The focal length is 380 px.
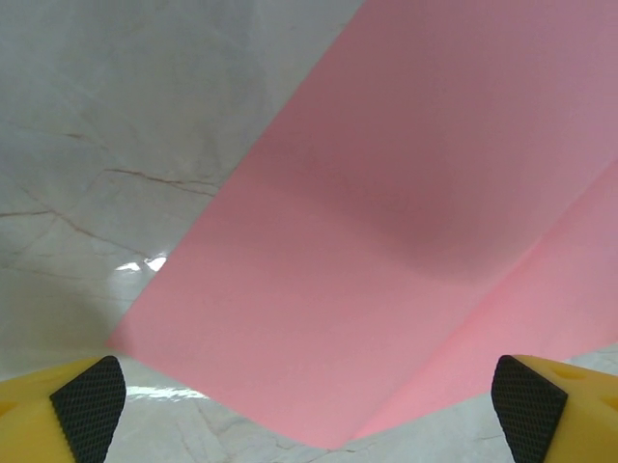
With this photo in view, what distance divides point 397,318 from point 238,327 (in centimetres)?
5.2

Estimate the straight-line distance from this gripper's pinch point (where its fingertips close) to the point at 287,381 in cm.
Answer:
3.3

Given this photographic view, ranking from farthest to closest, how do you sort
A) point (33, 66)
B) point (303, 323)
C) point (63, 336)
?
1. point (303, 323)
2. point (63, 336)
3. point (33, 66)

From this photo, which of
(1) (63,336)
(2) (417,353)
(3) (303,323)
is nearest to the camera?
(1) (63,336)

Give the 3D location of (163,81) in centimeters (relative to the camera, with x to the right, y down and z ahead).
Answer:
(-2.8, -3.0, 7.6)

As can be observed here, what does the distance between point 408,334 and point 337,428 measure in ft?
0.154

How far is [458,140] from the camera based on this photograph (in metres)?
0.102

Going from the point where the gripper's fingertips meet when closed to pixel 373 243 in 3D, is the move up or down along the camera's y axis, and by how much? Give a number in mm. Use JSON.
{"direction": "up", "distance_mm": 32}

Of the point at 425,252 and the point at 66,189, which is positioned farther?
the point at 425,252

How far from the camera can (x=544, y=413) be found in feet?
0.245

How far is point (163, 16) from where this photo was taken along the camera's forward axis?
7.1 cm

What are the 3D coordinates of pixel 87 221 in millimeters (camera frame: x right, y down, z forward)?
(-48, -3, 83)

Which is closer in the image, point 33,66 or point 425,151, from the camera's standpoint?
point 33,66

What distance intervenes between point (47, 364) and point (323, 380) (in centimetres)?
8.0

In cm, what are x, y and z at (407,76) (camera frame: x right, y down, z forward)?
(2.5, -3.7, 9.0)

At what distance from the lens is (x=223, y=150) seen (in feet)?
0.279

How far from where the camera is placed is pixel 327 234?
0.102 meters

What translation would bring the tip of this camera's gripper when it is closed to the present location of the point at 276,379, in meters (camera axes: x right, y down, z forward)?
(-0.009, 0.012, 0.028)

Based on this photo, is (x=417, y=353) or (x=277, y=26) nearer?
(x=277, y=26)

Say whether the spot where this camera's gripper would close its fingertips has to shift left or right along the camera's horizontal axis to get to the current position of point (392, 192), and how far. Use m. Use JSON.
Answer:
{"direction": "right", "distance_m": 0.023}

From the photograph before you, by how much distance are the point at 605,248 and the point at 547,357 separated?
5.3 cm

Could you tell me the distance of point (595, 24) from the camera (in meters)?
0.099

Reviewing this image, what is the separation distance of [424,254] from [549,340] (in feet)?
0.287

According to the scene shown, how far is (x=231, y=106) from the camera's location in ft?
0.268

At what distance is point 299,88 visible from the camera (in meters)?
0.084

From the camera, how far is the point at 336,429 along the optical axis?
141 millimetres

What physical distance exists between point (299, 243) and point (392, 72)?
0.048 m
